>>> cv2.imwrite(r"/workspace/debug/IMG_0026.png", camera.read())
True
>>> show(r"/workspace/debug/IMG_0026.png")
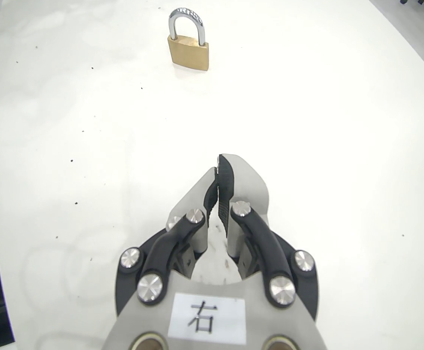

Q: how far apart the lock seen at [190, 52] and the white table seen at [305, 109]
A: 14.0 centimeters
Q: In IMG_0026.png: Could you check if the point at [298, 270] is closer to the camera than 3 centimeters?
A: No
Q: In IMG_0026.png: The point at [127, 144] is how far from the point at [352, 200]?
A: 22.5 centimeters
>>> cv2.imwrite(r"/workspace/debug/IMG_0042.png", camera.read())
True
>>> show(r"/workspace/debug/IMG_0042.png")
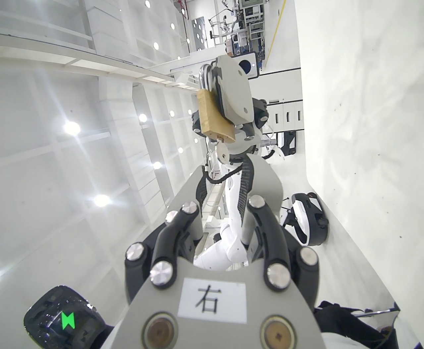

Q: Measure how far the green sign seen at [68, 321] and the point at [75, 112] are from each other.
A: 432.9 centimeters
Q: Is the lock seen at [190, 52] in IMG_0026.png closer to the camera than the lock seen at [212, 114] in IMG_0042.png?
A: No
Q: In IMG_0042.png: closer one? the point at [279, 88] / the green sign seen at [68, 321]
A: The green sign seen at [68, 321]
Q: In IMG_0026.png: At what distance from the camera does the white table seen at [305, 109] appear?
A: 19.2 centimeters
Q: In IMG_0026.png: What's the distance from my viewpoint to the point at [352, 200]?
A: 16.7 centimeters
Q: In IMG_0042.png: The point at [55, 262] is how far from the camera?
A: 284.1 centimeters
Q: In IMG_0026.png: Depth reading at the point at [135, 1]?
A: 23.8 centimeters
